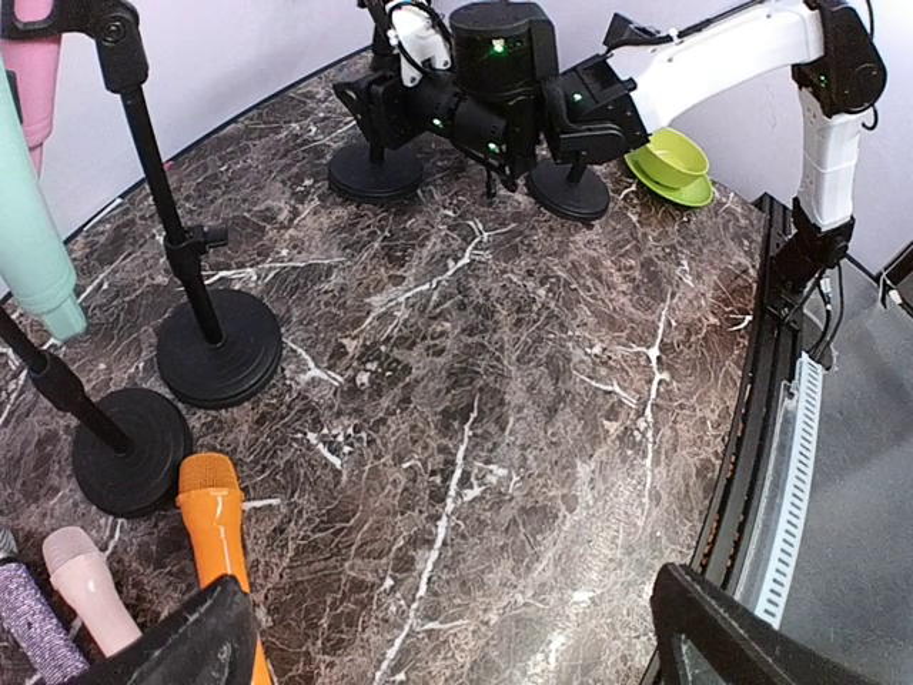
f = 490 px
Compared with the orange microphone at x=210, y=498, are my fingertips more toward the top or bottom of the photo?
bottom

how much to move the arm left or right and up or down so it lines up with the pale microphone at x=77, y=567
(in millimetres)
256 left, then 153 down

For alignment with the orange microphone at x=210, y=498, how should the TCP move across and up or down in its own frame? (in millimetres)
161 left, then 127 down

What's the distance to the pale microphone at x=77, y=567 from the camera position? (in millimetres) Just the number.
247

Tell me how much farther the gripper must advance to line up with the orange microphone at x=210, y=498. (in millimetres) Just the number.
162

